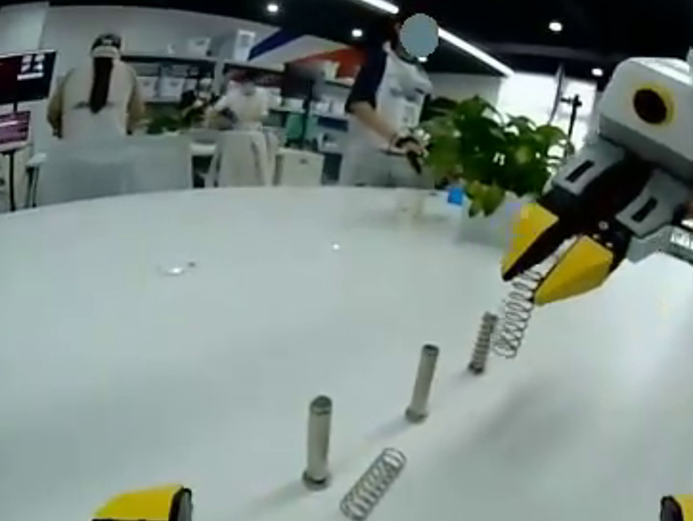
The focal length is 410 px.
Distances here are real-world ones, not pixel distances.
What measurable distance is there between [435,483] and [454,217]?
3.329 ft

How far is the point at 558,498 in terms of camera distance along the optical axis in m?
0.193

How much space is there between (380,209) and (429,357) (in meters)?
0.867

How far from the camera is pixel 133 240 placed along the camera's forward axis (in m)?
0.606

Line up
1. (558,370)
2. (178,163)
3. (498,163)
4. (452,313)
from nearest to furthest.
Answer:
(558,370) → (452,313) → (498,163) → (178,163)

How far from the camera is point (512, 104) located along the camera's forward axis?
185.98 inches

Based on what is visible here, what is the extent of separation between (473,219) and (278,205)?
1.504 ft

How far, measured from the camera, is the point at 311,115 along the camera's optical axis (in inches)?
158.28

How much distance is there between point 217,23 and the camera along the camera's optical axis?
4122 millimetres

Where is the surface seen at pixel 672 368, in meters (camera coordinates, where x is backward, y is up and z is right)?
(-0.370, -0.128, 0.401)

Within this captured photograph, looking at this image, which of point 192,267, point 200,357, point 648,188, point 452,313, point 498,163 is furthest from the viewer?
point 498,163

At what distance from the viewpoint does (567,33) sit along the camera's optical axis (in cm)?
357.4

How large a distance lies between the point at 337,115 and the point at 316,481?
4.773 metres

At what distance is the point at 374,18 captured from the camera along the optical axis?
481.8 cm

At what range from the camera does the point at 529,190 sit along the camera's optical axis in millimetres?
816

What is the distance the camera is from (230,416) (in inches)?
10.02

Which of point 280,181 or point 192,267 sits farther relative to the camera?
point 280,181

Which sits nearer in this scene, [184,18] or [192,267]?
[192,267]

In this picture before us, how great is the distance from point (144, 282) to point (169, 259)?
8.8cm

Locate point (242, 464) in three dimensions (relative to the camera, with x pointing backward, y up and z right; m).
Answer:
(-0.214, -0.117, -0.067)

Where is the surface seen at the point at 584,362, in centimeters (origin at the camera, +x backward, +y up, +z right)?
(-37.3, -10.8, 25.5)

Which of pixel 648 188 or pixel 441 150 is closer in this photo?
pixel 648 188

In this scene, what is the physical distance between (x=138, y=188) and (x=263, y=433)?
3.668ft
